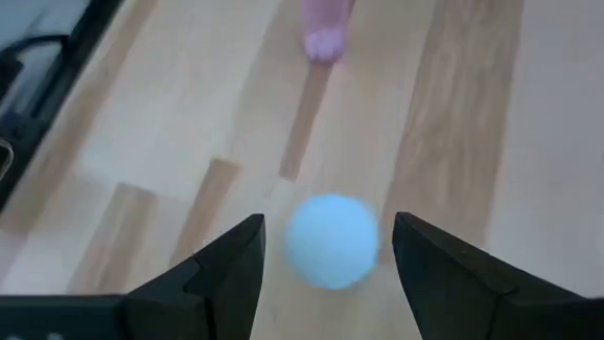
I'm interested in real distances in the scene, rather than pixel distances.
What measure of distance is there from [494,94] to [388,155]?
62 mm

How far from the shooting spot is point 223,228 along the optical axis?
159 millimetres

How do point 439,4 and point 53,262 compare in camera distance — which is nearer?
point 53,262

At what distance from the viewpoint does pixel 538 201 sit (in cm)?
14.9

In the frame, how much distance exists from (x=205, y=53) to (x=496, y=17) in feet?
0.525

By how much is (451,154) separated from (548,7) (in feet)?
0.331

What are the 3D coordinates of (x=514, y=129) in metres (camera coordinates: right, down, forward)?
(0.101, -0.019, 0.160)

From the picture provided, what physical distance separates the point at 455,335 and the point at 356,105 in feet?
0.399

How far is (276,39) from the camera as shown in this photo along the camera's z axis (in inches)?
7.46

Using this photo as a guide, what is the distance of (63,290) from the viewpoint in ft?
0.516

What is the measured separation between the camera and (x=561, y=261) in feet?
0.463

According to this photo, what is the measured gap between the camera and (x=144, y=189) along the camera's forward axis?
169mm

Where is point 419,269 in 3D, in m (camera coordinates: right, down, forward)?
(0.030, 0.026, 0.087)

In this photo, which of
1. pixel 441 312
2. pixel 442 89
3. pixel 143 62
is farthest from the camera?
pixel 143 62

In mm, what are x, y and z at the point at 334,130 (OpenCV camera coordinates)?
(16, -20, 169)

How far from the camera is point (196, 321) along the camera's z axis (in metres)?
0.054

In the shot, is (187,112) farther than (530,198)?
Yes

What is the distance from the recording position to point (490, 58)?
6.81 inches

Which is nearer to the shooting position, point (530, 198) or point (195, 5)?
point (530, 198)

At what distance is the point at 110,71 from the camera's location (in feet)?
0.636

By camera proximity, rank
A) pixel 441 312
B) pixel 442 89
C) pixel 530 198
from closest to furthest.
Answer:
pixel 441 312 < pixel 530 198 < pixel 442 89

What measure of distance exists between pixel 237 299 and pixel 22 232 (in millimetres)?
157

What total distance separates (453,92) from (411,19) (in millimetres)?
49
